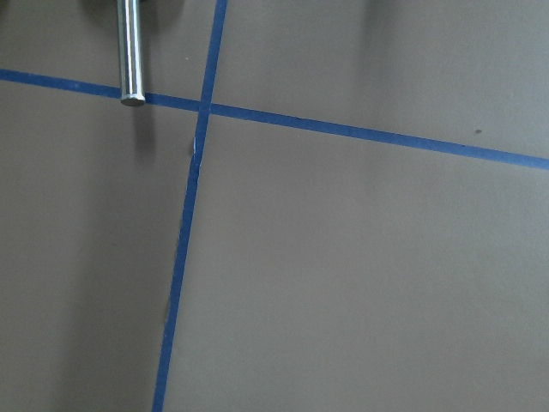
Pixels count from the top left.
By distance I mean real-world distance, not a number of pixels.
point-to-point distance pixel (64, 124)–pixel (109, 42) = 8.5 cm
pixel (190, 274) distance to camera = 36.8 cm
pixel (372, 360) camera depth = 37.6 cm
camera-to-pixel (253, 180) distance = 37.0 cm
